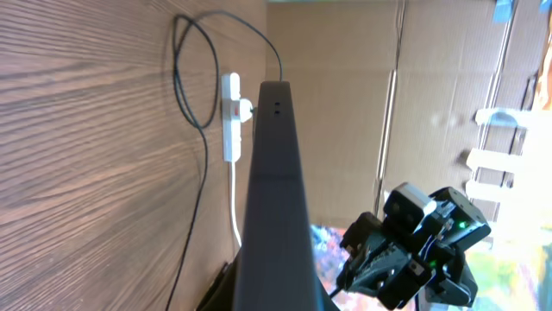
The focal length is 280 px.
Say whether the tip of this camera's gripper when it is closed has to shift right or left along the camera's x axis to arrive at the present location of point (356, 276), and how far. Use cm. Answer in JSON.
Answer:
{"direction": "right", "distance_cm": 8.1}

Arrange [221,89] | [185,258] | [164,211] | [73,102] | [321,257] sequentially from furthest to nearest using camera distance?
1. [321,257]
2. [221,89]
3. [185,258]
4. [164,211]
5. [73,102]

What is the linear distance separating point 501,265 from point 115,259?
4.142 feet

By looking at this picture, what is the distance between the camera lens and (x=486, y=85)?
89.5 cm

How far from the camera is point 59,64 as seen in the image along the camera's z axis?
261mm

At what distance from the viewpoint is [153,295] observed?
1.441 feet

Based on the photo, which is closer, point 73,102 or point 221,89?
point 73,102

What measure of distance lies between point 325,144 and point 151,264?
0.753m

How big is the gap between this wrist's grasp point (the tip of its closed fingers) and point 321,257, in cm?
114.9

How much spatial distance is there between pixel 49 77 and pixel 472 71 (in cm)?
107.3

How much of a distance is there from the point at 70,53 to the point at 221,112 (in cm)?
38.0

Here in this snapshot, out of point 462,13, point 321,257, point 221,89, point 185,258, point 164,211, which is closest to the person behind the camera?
point 164,211

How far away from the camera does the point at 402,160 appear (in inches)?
39.59

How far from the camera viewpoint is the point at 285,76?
1.020m

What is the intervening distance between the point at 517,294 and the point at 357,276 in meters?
1.180

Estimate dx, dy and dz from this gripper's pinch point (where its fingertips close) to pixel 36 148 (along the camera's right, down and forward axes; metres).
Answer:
(-0.213, -0.041, 0.152)

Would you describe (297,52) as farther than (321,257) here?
No

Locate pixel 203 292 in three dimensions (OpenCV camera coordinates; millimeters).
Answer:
(-164, 307, 629)

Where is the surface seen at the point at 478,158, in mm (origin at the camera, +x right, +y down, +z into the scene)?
(689, 8, 950)

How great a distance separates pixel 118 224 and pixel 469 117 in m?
1.043

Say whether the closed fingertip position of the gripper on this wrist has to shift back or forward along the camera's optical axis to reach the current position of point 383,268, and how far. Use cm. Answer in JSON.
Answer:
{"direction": "forward", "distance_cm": 19.5}

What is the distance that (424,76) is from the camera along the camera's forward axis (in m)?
0.928

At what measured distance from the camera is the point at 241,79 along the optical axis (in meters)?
0.757

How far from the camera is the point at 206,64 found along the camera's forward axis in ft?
1.815

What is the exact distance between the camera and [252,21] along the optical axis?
809 mm

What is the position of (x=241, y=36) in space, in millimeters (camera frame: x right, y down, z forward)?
(-92, -315, 738)
